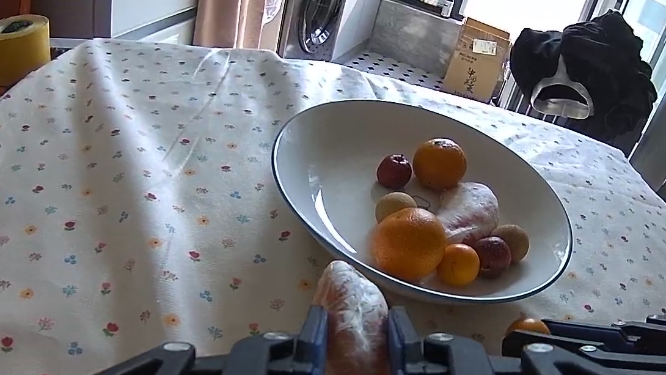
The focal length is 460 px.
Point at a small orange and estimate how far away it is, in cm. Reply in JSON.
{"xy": [437, 161], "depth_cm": 32.8}
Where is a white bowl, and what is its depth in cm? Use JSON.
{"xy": [329, 150], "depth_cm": 32.5}
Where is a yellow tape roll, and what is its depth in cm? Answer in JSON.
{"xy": [13, 44], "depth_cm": 31.8}
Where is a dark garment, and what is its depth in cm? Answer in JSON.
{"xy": [600, 50], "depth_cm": 106.2}
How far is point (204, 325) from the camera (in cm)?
20.8
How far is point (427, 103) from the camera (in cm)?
48.8
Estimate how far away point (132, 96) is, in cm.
35.9
